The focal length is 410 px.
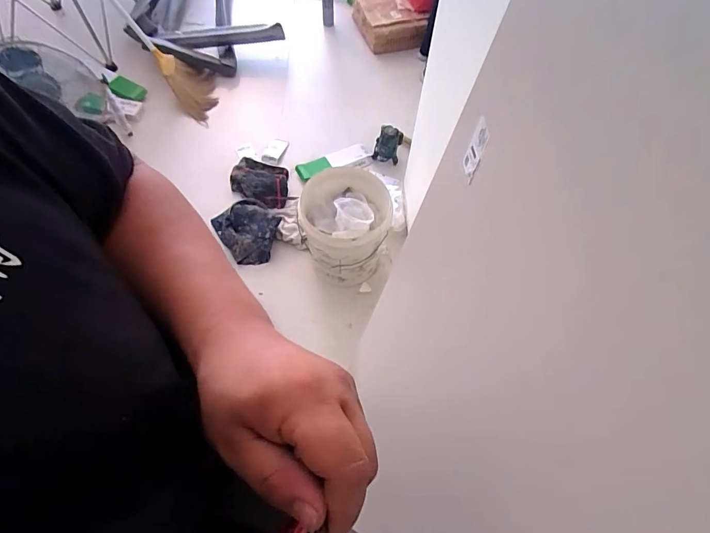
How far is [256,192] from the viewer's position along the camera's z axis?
5.622 feet

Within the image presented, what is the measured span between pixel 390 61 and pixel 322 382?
2365mm

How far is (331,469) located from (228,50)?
2397 mm

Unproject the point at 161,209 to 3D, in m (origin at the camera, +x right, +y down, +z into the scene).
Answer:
(-0.158, -0.046, 0.337)

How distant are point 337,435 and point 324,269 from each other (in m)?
1.36

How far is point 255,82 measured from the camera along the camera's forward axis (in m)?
2.14

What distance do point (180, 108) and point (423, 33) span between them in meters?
1.32

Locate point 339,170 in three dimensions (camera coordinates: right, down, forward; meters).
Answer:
(-0.054, -0.335, 1.441)

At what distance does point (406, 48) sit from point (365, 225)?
1.40 m

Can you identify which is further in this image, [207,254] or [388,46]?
[388,46]

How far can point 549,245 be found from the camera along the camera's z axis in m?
0.66

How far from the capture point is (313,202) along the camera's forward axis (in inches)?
55.48

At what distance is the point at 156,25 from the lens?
2.19 meters

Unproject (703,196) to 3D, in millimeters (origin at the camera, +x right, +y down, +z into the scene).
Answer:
(474, -96, 563)

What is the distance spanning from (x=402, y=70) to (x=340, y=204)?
123.1cm

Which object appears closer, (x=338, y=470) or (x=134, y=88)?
(x=338, y=470)

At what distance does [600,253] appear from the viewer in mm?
650

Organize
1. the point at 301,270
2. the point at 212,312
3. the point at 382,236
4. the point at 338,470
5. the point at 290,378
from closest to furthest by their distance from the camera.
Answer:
the point at 338,470
the point at 290,378
the point at 212,312
the point at 382,236
the point at 301,270

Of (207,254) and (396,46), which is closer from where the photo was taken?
(207,254)

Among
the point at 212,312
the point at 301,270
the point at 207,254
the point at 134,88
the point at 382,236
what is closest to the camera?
the point at 212,312

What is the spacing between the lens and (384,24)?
217.2 cm

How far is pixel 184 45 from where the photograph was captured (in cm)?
218.7

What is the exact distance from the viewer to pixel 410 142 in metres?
1.88
